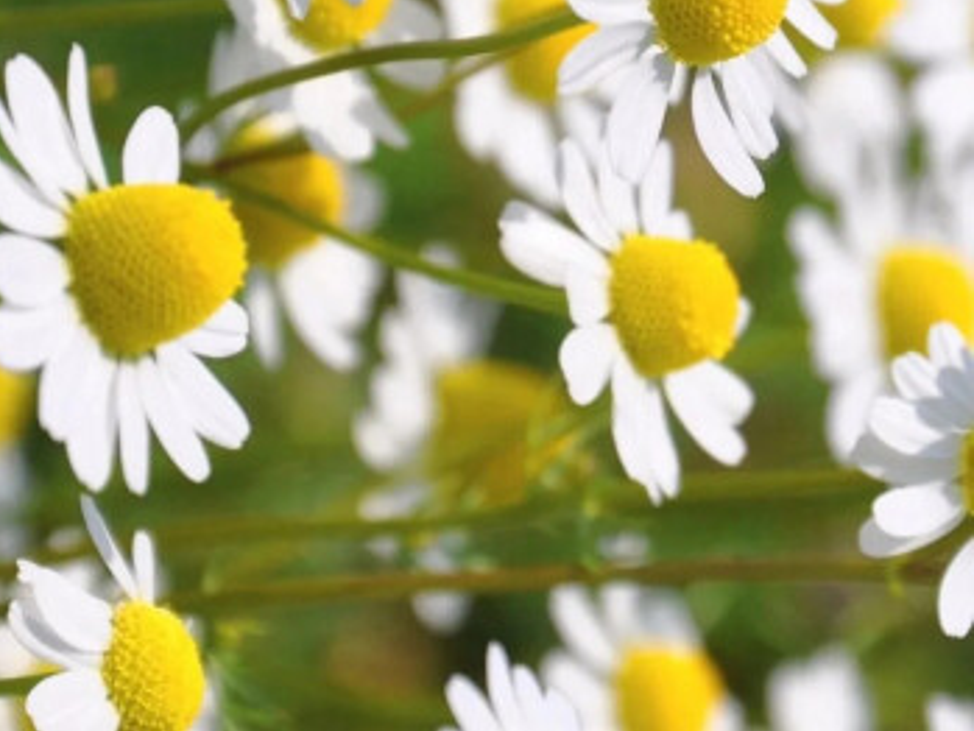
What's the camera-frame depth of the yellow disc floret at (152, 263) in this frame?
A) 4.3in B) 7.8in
B) 7.8in

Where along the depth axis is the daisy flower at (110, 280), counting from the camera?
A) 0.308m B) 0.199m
B) 0.199m

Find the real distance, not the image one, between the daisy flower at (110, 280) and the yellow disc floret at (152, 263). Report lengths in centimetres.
0.2cm

